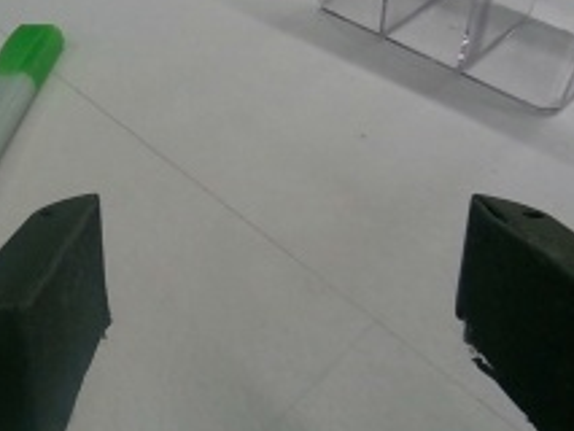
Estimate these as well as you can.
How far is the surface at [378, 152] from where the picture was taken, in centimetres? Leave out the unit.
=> 23.4
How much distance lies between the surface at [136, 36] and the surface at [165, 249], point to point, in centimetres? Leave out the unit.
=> 13.8
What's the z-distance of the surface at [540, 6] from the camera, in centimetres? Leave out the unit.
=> 22.3
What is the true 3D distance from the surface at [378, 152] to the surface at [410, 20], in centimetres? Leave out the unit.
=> 7.4
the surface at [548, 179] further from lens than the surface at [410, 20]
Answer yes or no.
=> no
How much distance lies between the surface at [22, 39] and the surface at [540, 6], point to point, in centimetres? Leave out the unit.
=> 22.4
